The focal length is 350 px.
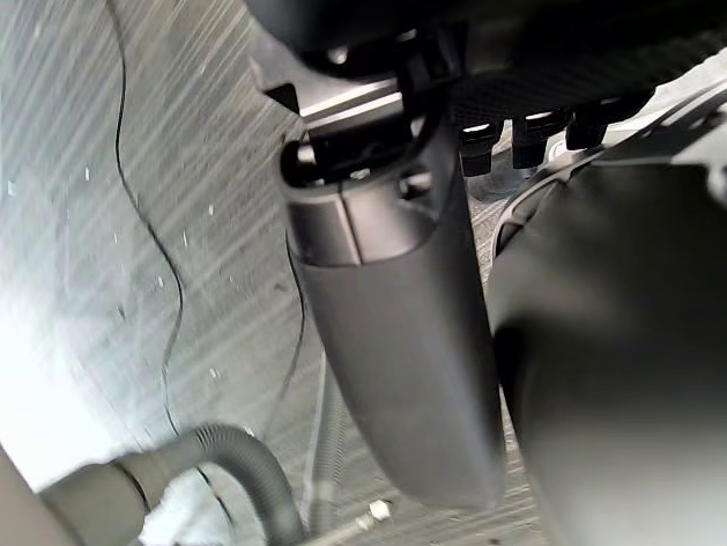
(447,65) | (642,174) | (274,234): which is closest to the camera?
(447,65)

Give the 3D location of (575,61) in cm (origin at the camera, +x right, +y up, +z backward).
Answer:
(3.2, 3.2, -5.2)

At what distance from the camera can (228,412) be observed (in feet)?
2.86

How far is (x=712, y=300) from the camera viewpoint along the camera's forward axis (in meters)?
0.07

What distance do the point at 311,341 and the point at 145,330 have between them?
442mm

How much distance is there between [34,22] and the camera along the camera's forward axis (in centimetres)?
72.6

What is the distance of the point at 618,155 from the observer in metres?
0.17

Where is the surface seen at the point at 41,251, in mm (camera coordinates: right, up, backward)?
(-815, 54, -895)

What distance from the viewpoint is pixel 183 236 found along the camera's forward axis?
0.78 metres

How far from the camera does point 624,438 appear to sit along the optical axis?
55 millimetres

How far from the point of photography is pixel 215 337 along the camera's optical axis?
82.5 centimetres

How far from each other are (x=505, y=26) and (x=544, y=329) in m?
0.06

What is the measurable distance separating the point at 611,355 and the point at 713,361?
0.01 m

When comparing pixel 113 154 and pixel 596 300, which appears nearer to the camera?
pixel 596 300

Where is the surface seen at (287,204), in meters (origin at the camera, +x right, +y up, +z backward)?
(-0.010, 0.009, -0.048)

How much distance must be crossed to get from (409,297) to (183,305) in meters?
0.89

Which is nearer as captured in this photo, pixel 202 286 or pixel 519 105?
pixel 519 105

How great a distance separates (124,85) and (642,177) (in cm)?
90.3

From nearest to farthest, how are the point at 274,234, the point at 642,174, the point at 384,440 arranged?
the point at 384,440, the point at 642,174, the point at 274,234

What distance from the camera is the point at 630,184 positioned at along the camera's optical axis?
0.355 ft

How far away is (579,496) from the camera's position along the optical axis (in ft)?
0.20

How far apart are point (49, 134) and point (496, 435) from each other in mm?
1087

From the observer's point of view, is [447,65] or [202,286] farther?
[202,286]
